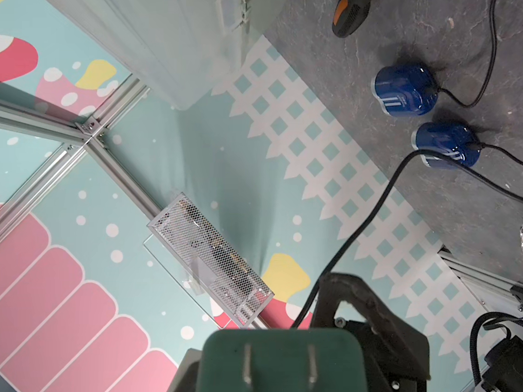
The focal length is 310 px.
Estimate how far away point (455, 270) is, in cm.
72.1
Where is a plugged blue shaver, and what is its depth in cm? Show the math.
Pixel: (402, 87)
Edges: (374, 94), (437, 86)
Apparent size = √((437 − 374)² + (94 − 86)²) = 64 px
Physical size ≈ 6.5 cm
Distance = focal length × physical size / apparent size = 310 × 6.5 / 64 = 31.5 cm
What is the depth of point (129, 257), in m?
0.725
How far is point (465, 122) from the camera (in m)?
0.330
